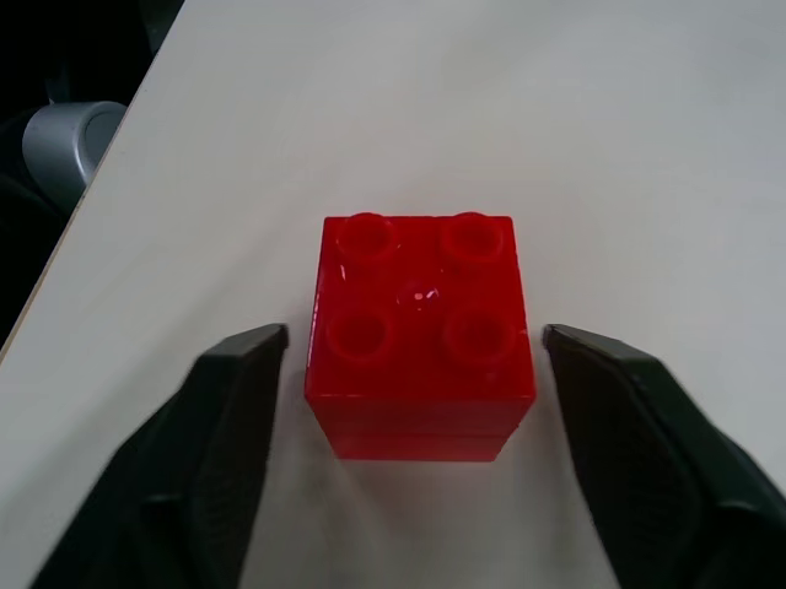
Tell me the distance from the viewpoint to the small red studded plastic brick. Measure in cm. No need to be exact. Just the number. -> 8
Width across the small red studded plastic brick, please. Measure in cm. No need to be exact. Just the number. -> 3
